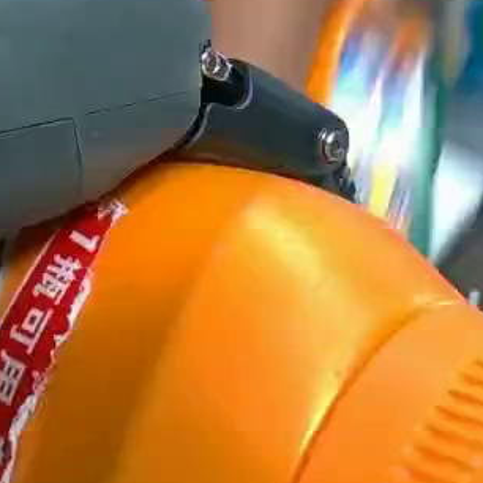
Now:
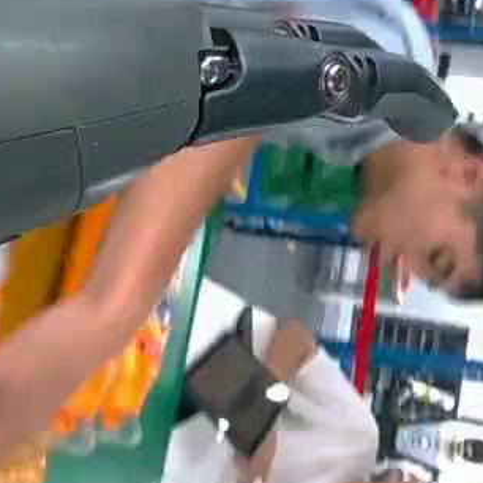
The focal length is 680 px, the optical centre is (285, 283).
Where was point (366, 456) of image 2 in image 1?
out of view
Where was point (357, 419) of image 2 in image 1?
out of view
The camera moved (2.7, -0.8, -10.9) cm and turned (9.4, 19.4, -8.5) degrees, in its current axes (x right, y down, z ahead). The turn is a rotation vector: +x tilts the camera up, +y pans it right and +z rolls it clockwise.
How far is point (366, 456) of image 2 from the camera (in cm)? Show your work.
Match in image 1: out of view, so can't triangulate
Depth by eye ≈ 139.1 cm
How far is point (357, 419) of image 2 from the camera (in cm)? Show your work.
Match in image 1: out of view, so can't triangulate
Depth by eye ≈ 139.7 cm
